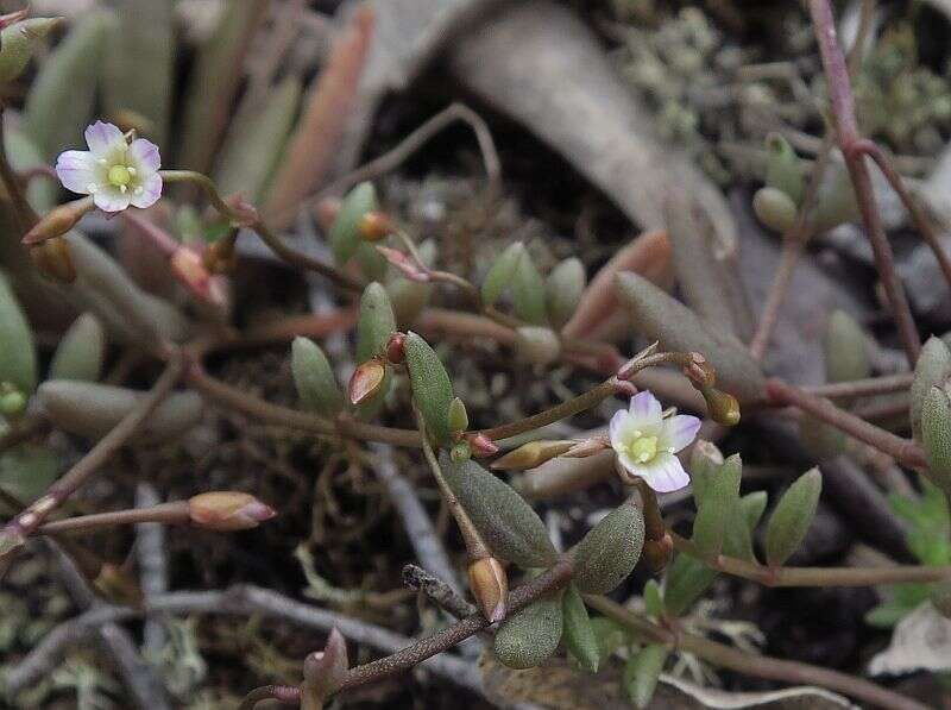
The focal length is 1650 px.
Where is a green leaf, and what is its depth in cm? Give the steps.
Position in the image: (67, 87)
Edge pixels: (41, 154), (96, 12)
Size in the image = √((96 - 41)² + (154 - 12)²) = 152 px
Real size ≈ 1.5 cm
Distance = focal length · real size / size in the image = 1650 · 1.5 / 152 = 16.3 cm
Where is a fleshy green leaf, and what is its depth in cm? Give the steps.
Position in the image: (690, 335)
Edge pixels: (617, 281), (763, 391)
Size in the image = √((763 - 617)² + (391 - 281)²) = 183 px
Real size ≈ 1.5 cm
Distance = focal length · real size / size in the image = 1650 · 1.5 / 183 = 13.5 cm
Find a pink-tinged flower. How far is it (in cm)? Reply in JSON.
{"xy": [112, 169], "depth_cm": 12.0}
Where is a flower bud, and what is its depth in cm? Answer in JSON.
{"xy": [227, 510], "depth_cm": 12.4}
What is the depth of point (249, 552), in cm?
16.0
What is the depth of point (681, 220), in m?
0.148
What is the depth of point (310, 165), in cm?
17.2
